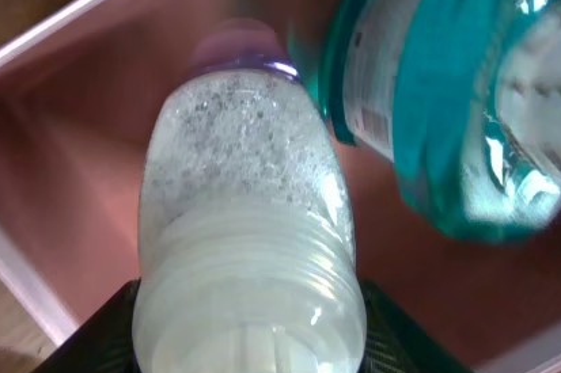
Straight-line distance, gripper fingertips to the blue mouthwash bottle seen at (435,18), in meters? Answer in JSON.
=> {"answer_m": 0.077}
